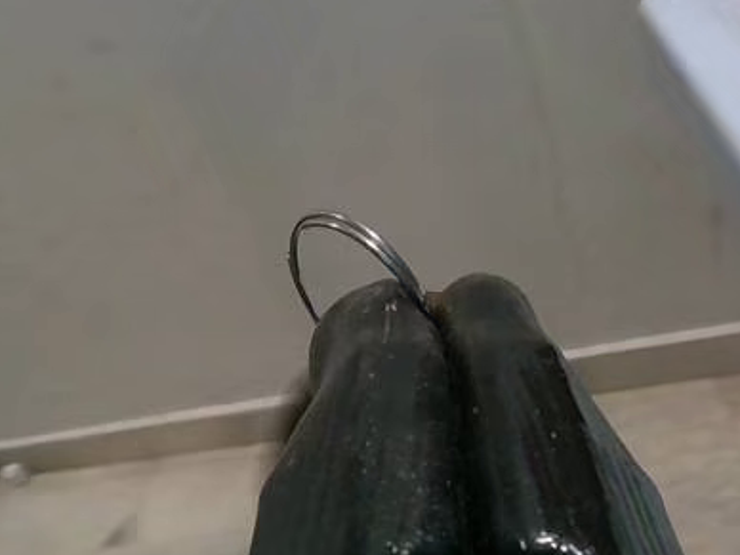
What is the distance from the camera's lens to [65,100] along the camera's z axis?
940 millimetres

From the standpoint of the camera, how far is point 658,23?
14.09 inches

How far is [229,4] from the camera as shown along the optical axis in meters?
0.867

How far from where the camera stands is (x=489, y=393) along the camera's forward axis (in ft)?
0.225

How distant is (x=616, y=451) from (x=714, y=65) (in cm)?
28.4

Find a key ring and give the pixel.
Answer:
(342, 250)

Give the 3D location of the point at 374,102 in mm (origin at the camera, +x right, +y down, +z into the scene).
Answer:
(5, -205, 906)

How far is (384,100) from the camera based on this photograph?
904 mm

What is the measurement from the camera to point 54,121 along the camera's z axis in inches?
37.66

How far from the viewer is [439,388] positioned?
0.233 feet

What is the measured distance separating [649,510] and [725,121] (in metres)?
0.249

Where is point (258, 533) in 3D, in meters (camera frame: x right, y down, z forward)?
(-0.009, 0.020, 0.061)

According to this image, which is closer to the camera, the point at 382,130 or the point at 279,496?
the point at 279,496

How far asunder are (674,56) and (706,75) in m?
0.034

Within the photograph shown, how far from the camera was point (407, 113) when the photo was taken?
909 millimetres

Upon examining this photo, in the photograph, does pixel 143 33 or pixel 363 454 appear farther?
pixel 143 33

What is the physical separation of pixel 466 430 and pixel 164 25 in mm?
903

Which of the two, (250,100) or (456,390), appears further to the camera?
(250,100)
